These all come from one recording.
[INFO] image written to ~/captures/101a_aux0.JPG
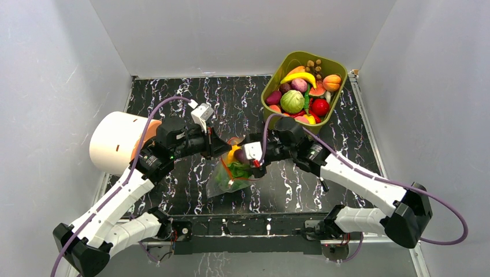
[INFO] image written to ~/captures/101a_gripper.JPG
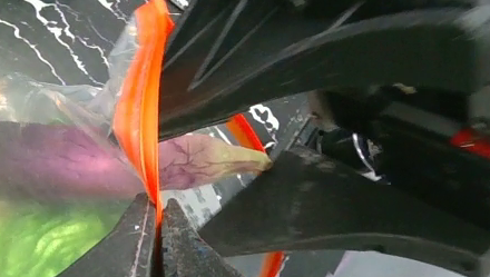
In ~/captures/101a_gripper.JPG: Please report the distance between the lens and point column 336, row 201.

220 millimetres

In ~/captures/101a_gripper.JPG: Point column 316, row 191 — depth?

225 millimetres

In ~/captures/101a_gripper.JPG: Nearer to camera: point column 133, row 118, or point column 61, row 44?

point column 133, row 118

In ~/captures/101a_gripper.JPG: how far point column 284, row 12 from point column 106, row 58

313 millimetres

